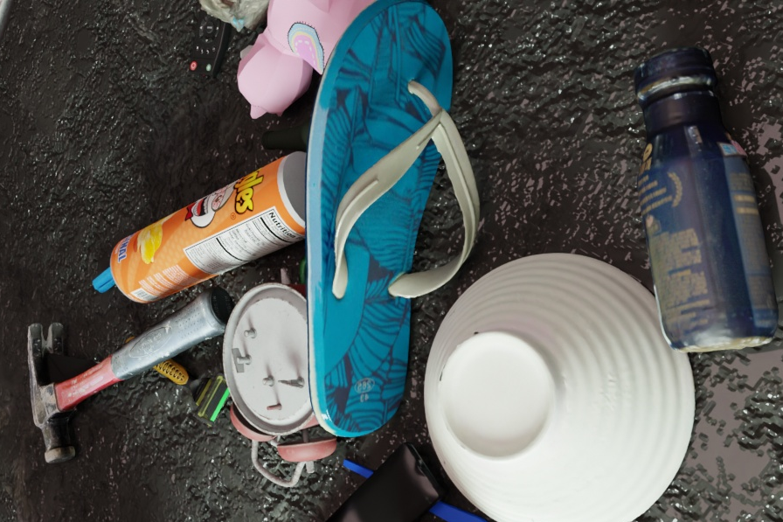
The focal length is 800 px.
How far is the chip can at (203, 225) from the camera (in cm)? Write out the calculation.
Edge pixels: (95, 289), (305, 184)
Physical size across the view ≈ 19.3 cm
Size in pixels = √((305 - 95)² + (289 - 184)²) = 235 px
Distance from the camera = focal length · physical size / size in pixels = 800 · 19.3 / 235 = 65.7 cm
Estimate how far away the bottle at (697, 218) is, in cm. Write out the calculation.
Edge pixels: (674, 48), (726, 350)
Physical size across the view ≈ 16.2 cm
Size in pixels = √((726 - 674)² + (350 - 48)²) = 306 px
Distance from the camera = focal length · physical size / size in pixels = 800 · 16.2 / 306 = 42.4 cm
